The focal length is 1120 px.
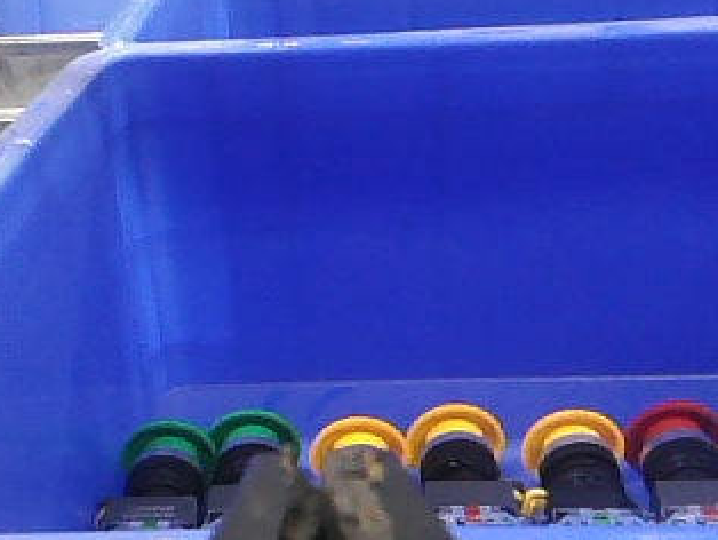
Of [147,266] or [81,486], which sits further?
[147,266]

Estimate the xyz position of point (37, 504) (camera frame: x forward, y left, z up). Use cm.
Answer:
(34.3, 9.9, -7.2)

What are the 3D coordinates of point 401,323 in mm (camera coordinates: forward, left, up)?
(501, -19, -24)

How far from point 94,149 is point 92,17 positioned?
0.956 metres

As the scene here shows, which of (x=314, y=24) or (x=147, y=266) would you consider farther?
(x=314, y=24)

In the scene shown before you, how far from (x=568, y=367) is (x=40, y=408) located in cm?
25.1

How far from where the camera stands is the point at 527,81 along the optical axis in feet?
1.475

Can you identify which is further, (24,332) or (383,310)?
(383,310)

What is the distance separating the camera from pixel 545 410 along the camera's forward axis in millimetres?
491

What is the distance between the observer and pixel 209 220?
48.0cm

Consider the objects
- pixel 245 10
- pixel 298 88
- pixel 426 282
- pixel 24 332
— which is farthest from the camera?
pixel 245 10

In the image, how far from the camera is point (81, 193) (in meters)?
0.405

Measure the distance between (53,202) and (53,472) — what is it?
3.50 inches

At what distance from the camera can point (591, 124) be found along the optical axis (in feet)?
1.501

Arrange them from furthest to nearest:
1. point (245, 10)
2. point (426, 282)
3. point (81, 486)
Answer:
point (245, 10), point (426, 282), point (81, 486)

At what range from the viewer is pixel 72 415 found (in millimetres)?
383

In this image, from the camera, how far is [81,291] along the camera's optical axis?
39.9 centimetres

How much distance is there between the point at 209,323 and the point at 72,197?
123 mm

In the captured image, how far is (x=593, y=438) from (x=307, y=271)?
0.142 metres

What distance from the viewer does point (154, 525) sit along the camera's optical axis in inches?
15.06

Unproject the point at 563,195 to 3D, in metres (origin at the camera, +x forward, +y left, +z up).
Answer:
(0.471, -0.085, 0.031)

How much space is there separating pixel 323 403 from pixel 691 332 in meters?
0.164

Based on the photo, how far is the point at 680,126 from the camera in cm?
45.8
